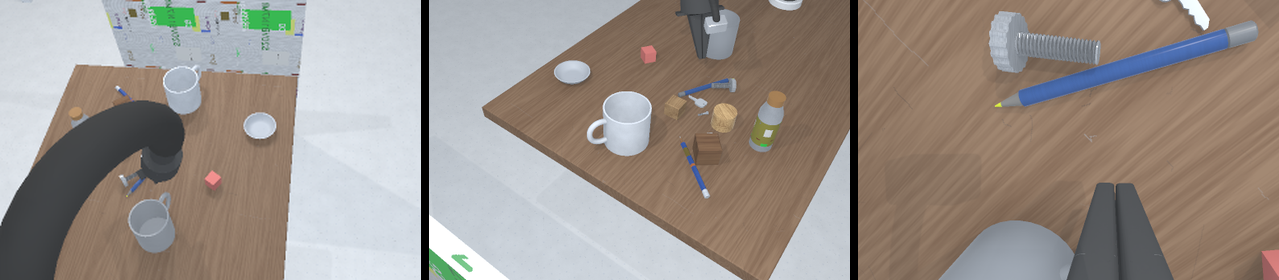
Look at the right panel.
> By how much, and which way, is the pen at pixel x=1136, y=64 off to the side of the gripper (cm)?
Close to 1.2 cm to the right.
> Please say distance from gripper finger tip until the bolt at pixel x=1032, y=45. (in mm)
Estimated at 81 mm.
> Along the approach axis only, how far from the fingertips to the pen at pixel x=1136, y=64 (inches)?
1.9 in in the pointing direction.
